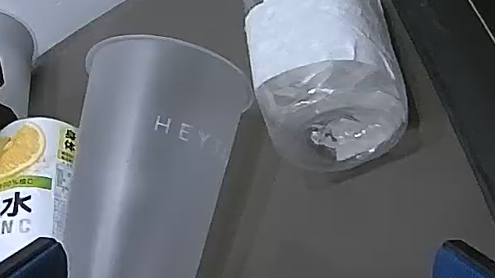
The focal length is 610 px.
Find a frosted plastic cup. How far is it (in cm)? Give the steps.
Pixel: (160, 116)
Opposite edges: (71, 192), (208, 226)
Size in the image = sqrt((208 - 71)**2 + (226 - 192)**2) = 141 px
Actual size ~ 6.2 cm
Distance from the camera = focal length * actual size / size in the image = 610 * 6.2 / 141 = 26.8 cm
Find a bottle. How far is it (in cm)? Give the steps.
Pixel: (329, 84)
Opposite edges: (251, 72), (387, 32)
Size in the image = sqrt((387 - 251)**2 + (72 - 32)**2) = 142 px
Actual size ~ 5.6 cm
Distance from the camera = focal length * actual size / size in the image = 610 * 5.6 / 142 = 24.1 cm
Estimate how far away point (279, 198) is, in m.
0.266
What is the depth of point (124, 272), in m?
0.232
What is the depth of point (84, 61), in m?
0.418
